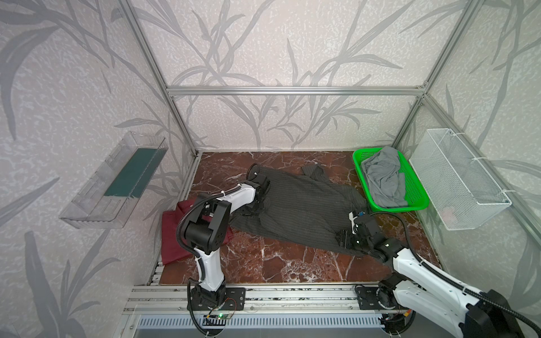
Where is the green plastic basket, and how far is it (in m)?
(417, 197), 0.971 m
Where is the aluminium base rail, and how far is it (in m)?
(137, 299), 0.771 m
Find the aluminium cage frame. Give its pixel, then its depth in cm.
(171, 92), 96.4 cm
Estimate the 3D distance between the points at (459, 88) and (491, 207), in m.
0.48
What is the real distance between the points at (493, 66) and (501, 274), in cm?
67.4
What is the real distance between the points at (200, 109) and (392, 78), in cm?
94.1
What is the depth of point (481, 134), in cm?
72.8
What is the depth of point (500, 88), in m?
0.66
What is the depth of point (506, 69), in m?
0.65
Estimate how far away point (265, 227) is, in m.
0.90
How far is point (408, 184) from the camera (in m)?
1.04
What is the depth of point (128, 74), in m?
0.77
